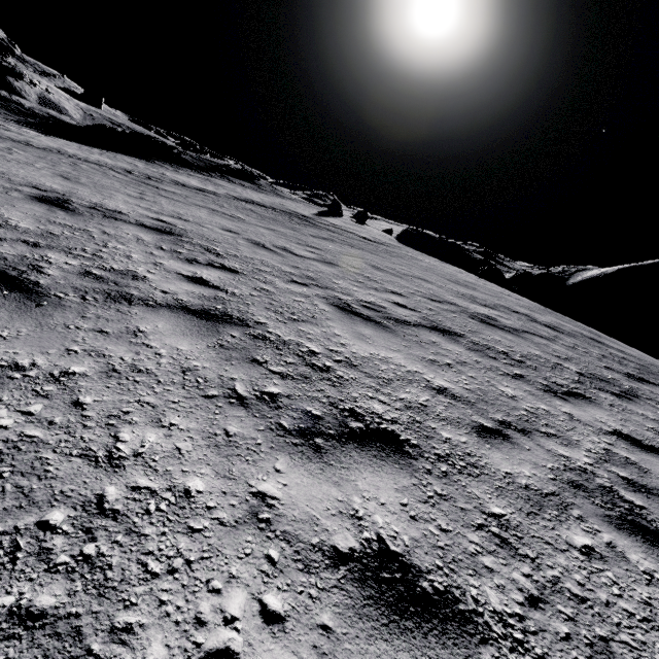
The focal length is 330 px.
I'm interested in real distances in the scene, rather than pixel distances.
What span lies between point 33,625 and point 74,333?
2.04m

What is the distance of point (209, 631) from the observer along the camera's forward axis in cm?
116

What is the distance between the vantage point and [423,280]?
1124cm

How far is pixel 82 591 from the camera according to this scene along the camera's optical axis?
3.79 feet

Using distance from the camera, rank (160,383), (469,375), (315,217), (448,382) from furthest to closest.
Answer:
1. (315,217)
2. (469,375)
3. (448,382)
4. (160,383)

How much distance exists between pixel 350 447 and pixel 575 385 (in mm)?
4847

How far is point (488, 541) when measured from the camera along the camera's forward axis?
1907 millimetres

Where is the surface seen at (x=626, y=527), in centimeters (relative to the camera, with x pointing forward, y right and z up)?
(241, 217, -145)

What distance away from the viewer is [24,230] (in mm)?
4293

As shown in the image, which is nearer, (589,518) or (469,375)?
(589,518)

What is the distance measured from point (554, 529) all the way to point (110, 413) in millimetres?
2882

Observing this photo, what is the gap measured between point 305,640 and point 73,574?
88 centimetres

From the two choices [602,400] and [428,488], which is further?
[602,400]

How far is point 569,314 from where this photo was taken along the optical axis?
73.3 feet

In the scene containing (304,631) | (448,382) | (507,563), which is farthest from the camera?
(448,382)

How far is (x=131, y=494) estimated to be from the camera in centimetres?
152

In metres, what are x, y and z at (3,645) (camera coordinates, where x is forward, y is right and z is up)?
(0.99, -0.98, -0.94)

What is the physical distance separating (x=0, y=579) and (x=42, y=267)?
11.0 ft

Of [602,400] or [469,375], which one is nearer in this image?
[469,375]

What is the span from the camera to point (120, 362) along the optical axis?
2.38 meters

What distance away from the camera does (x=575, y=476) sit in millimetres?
2846

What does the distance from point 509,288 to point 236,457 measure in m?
29.2

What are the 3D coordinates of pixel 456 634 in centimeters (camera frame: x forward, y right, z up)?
(139, 54, -129)
